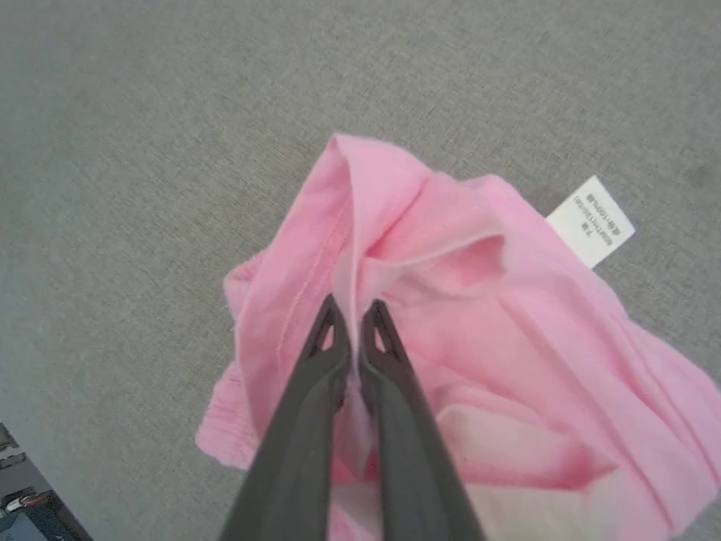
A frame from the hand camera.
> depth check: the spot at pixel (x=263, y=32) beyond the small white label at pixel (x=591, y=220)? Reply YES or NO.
YES
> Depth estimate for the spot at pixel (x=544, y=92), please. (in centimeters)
about 17.0 cm
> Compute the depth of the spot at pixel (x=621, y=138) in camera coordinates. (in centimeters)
about 16.2 cm
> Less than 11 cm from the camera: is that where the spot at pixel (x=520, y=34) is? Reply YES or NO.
NO
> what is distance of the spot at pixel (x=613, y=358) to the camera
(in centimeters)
about 13.1 cm
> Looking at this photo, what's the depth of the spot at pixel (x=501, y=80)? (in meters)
about 0.174 m
